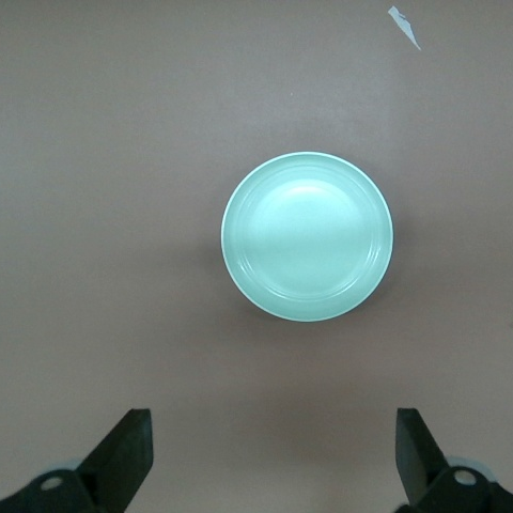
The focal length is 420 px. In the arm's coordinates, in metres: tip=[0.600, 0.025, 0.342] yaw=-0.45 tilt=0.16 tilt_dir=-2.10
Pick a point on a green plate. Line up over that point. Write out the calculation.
Green plate: pixel (309, 227)
Going straight down, the gripper lands at: (296, 244)
Gap right in the image ≈ 0.016 m
Gap up in the image ≈ 0.020 m
Image right, in the arm's axes = (cos(yaw), sin(yaw)) = (cos(-0.45), sin(-0.45)) = (0.900, -0.435)
Image up, in the arm's axes = (-sin(yaw), cos(yaw)) = (0.435, 0.900)
Move = gap right * image right + gap up * image up = 0.016 * (0.900, -0.435) + 0.020 * (0.435, 0.900) = (0.023, 0.011) m
Target = tip + move = (0.600, 0.025) + (0.023, 0.011) = (0.623, 0.036) m
Length of the move = sqrt(0.023^2 + 0.011^2) = 0.025 m
Lined up to begin with (within 0.02 m)? 0.025 >= 0.02, so no
